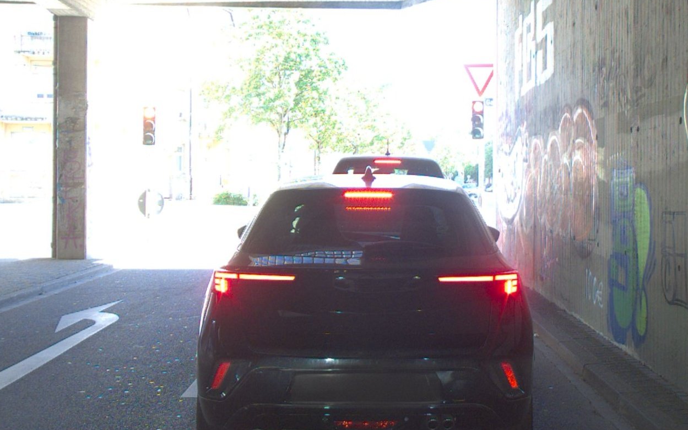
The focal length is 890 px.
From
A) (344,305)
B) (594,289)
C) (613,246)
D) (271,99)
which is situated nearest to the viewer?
(344,305)

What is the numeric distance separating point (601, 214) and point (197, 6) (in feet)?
37.2

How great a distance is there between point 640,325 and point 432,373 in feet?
11.6

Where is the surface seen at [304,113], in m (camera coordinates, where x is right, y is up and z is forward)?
(-2.61, 6.57, 60.40)

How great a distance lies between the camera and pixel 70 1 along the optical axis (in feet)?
47.9

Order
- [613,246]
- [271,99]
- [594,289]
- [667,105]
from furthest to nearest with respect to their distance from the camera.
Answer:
[271,99], [594,289], [613,246], [667,105]

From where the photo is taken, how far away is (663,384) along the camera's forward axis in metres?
6.27

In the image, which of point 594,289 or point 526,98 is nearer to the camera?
point 594,289

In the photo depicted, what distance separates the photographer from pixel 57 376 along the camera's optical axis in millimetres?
7065

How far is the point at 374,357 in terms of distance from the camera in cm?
423

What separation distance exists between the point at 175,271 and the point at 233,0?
17.5 feet

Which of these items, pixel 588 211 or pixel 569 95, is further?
pixel 569 95

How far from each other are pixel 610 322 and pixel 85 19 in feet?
35.9

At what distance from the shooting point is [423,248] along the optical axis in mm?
4410

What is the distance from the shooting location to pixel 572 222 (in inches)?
385

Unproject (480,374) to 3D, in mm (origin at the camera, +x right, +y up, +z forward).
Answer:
(688, -764, 4462)

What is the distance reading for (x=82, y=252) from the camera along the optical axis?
15695 mm

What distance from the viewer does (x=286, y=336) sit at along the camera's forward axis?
440 centimetres

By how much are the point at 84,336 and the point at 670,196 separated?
5568 mm

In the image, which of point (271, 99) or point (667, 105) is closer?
point (667, 105)

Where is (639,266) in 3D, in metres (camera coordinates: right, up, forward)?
(2.45, -0.41, 7.25)

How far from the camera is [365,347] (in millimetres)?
4284

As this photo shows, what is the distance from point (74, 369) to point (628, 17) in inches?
212
